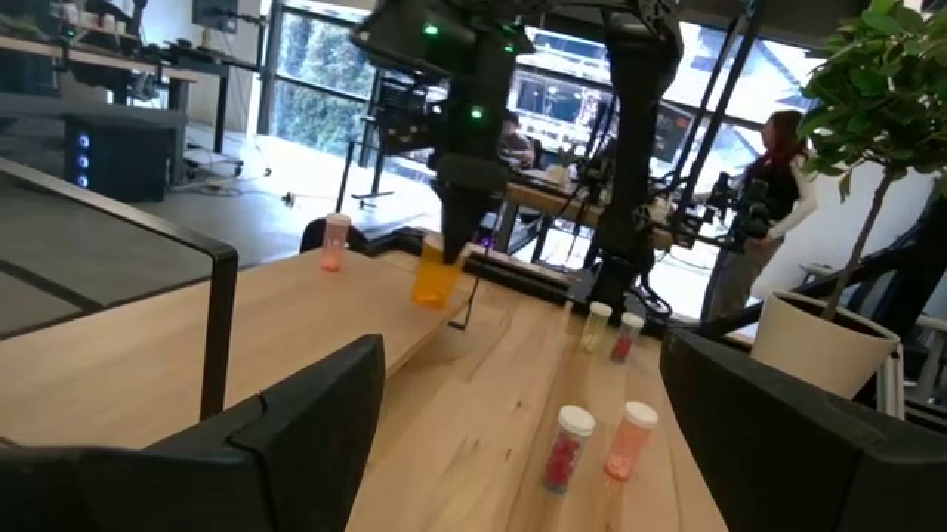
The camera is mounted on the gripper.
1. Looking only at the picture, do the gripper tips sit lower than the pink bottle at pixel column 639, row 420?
no
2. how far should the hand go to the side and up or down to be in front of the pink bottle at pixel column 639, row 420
right: 11.8 cm and down: 18.7 cm
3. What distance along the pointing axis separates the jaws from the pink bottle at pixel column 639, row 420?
22.2 cm
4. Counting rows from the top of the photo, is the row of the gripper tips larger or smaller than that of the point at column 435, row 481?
smaller
